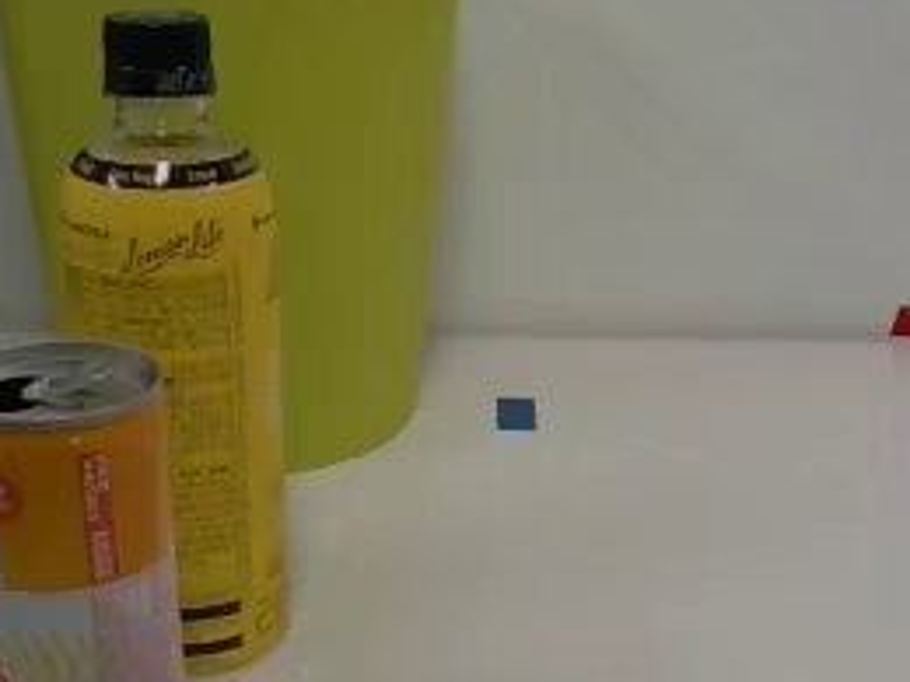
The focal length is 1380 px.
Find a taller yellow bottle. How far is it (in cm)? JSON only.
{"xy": [173, 239], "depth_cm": 38.6}
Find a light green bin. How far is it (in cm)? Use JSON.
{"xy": [337, 43], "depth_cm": 50.8}
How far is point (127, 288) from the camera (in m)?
0.390
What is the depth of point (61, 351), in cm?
35.1
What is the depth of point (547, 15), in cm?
67.8
